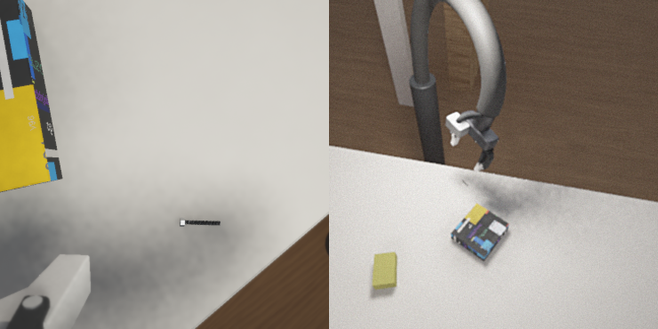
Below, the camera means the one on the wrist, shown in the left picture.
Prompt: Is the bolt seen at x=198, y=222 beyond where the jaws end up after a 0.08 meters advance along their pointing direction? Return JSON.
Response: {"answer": true}

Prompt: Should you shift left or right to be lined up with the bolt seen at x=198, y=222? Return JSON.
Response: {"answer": "left"}

